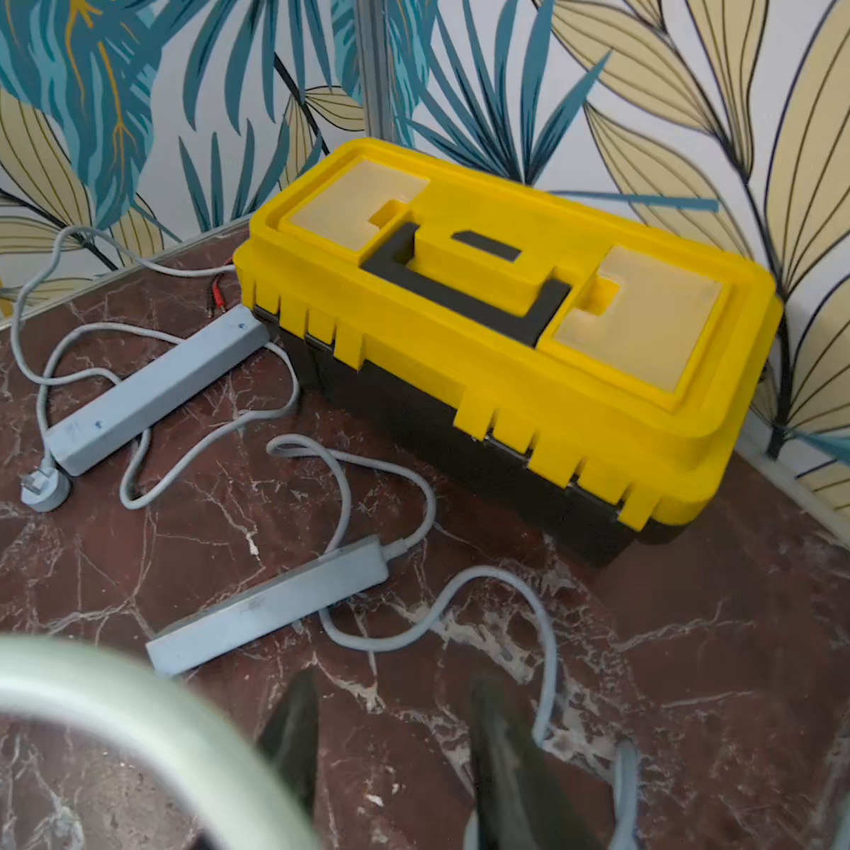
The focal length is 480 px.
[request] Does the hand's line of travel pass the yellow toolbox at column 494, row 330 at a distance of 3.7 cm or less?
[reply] No.
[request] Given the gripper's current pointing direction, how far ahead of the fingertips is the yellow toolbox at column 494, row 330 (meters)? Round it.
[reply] 0.21 m.
